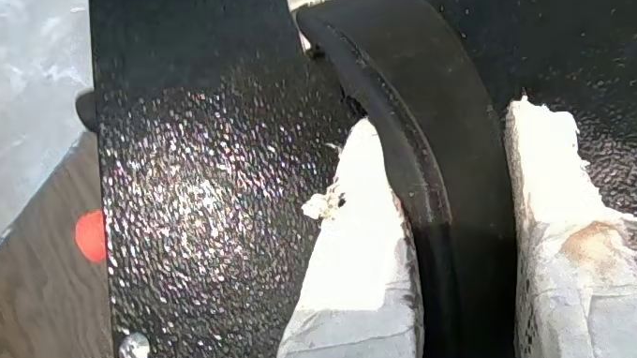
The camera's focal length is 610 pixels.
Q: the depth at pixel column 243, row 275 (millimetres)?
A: Estimated at 150 mm.
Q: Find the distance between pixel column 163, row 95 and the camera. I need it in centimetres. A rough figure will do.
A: Close to 17 cm.
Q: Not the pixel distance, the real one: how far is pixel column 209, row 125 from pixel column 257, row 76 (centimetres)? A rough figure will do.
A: approx 2 cm
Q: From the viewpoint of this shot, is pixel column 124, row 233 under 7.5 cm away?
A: No
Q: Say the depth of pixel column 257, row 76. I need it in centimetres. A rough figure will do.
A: Looks like 17 cm.
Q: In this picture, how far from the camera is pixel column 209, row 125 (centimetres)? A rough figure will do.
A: Pixel column 209, row 125 sits about 17 cm away.
